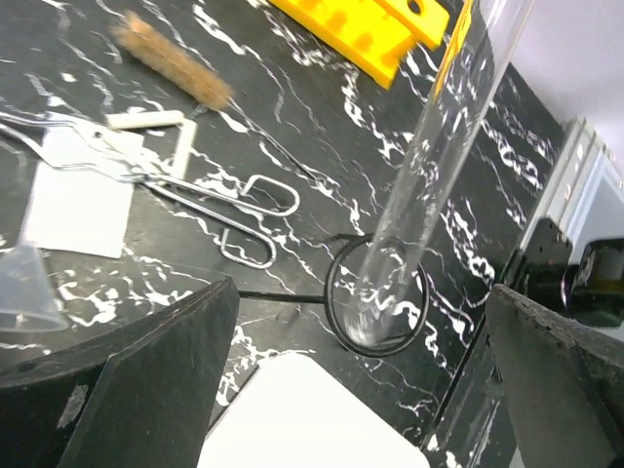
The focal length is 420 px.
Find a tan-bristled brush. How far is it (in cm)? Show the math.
Position in the image: (138, 38)
Edge pixels: (163, 75), (181, 50)
Size in the image = √((181 - 163)² + (75 - 50)²) = 31 px
True size ≈ 2.5 cm
Distance = focal length · true size / size in the image = 420 · 2.5 / 31 = 33.9 cm
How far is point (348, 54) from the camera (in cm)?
43.0
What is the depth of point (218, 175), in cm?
35.6
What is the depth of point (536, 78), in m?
0.60
